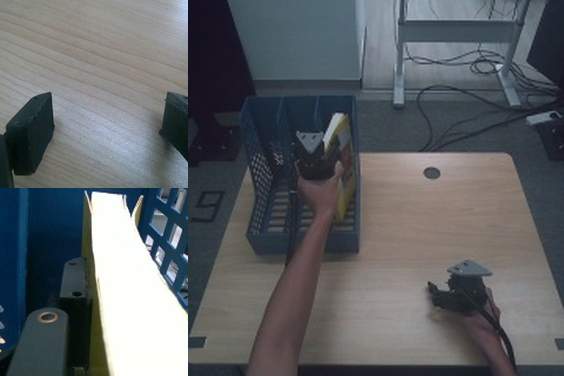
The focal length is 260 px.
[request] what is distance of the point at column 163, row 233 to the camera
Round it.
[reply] Roughly 0.16 metres
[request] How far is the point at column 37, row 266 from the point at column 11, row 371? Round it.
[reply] Roughly 0.15 metres
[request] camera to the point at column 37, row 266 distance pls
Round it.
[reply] Roughly 0.20 metres
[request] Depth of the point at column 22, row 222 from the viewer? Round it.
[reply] Roughly 0.08 metres
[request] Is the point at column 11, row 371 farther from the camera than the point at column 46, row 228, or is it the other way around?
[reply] The point at column 46, row 228
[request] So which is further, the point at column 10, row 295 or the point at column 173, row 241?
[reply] The point at column 10, row 295
